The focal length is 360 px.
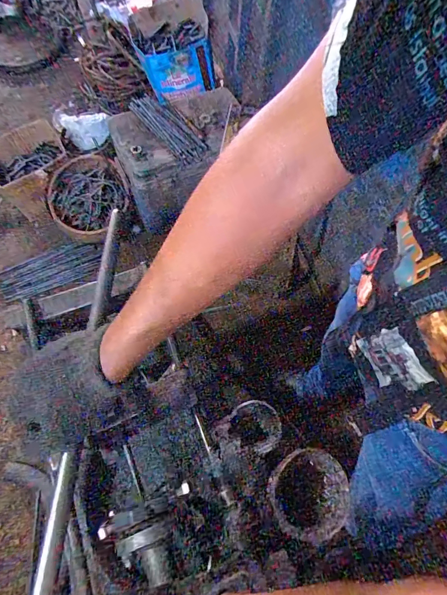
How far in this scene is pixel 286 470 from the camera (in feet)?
1.839

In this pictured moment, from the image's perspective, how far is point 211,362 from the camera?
600mm

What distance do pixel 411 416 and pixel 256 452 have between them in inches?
9.29

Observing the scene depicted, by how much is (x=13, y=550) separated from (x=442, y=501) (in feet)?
3.738

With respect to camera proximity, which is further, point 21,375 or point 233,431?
point 21,375

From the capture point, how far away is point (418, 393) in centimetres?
44.7

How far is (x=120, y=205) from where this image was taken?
1.408m

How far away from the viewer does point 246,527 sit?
1.701 feet

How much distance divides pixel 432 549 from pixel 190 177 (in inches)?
43.95

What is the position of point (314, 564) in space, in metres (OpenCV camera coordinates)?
(0.121, 0.357, 0.482)

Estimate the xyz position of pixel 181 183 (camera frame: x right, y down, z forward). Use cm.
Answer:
(-14.0, -38.5, 121.6)

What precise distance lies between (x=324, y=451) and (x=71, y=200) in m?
1.263

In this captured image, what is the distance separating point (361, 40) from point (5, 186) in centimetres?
159.1

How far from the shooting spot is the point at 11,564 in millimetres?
1004

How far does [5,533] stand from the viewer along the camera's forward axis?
104.7 centimetres

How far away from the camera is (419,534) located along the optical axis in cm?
46.9

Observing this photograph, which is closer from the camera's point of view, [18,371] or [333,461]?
[333,461]

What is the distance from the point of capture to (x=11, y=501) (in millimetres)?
1103

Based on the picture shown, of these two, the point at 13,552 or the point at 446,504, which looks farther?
the point at 13,552

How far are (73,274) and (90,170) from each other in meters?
0.415

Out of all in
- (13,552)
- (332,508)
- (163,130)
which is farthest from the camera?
(163,130)

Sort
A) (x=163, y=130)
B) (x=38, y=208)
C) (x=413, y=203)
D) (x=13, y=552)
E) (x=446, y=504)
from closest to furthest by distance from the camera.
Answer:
(x=413, y=203)
(x=446, y=504)
(x=13, y=552)
(x=163, y=130)
(x=38, y=208)

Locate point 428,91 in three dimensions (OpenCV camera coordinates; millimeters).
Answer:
(111, -112, 195)
